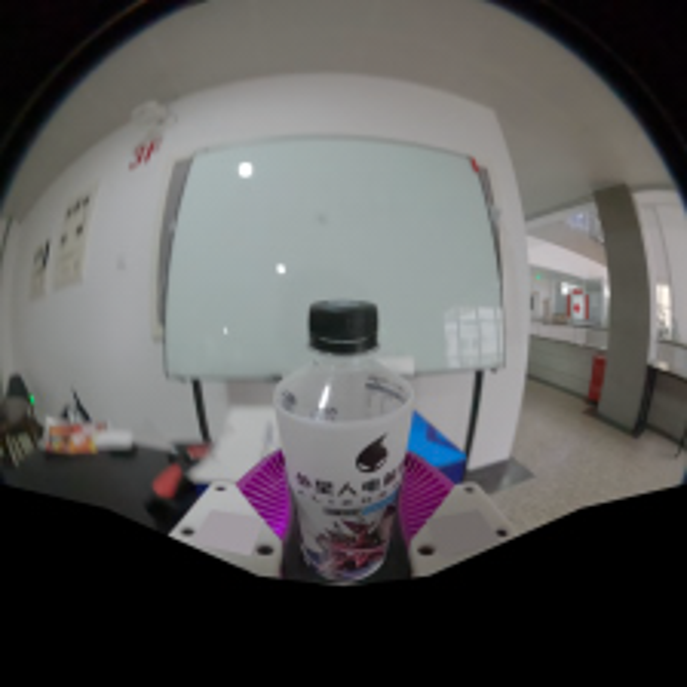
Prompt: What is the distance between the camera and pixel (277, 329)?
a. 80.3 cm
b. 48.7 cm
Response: a

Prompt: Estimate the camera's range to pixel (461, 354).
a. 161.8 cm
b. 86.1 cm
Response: b

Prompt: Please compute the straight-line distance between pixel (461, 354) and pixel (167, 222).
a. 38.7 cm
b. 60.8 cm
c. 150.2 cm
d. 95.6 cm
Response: c

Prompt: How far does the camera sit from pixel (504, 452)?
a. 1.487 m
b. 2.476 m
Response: a

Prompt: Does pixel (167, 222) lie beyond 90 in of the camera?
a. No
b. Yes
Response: a

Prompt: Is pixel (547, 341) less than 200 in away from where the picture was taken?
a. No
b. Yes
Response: b

